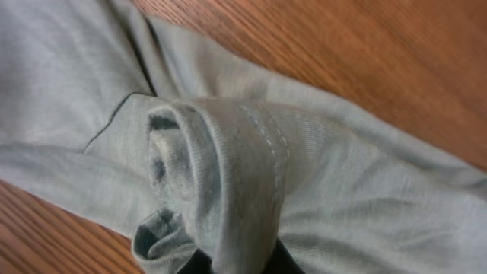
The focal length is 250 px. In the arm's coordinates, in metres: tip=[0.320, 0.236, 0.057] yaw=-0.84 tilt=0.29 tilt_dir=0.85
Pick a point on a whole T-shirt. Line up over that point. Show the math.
Whole T-shirt: at (129, 157)
Going straight down, the gripper lands at: (245, 177)
Offset right in the image ≈ -0.073 m
Offset up in the image ≈ 0.013 m
Image right, in the arm's axes = (cos(yaw), sin(yaw)) = (cos(-0.84), sin(-0.84)) = (0.667, -0.745)
Image up, in the arm's axes = (-sin(yaw), cos(yaw)) = (0.745, 0.667)
Move = offset right × image right + offset up × image up = -0.073 × (0.667, -0.745) + 0.013 × (0.745, 0.667) = (-0.039, 0.063) m
New position = tip + move = (0.320, 0.236) + (-0.039, 0.063) = (0.281, 0.299) m
Distance to move = √((-0.039)² + 0.063²) = 0.074 m
Lined up to begin with (within 0.02 m)? 0.074 ≥ 0.02, so no
